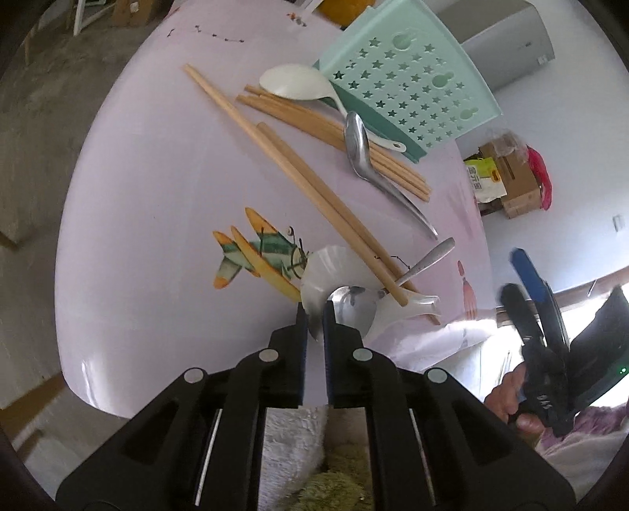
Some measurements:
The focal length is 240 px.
hey which is further back, the spot at pixel (320, 236) or the spot at pixel (363, 97)
[A] the spot at pixel (320, 236)
[B] the spot at pixel (363, 97)
B
hey which is further back, the spot at pixel (460, 113) or the spot at pixel (205, 325)
[A] the spot at pixel (460, 113)
[B] the spot at pixel (205, 325)
A
hey which is further back, the spot at pixel (460, 235) or the spot at pixel (155, 161)
[A] the spot at pixel (155, 161)
[B] the spot at pixel (460, 235)
B
What distance separates the spot at pixel (308, 201) from the camera?
[A] 15.6 cm
[B] 27.6 cm
[C] 8.8 cm
[D] 5.0 cm
A
how far apart the spot at pixel (460, 235) and the spot at pixel (363, 97)
[A] 53.8 cm
[B] 25.8 cm
B
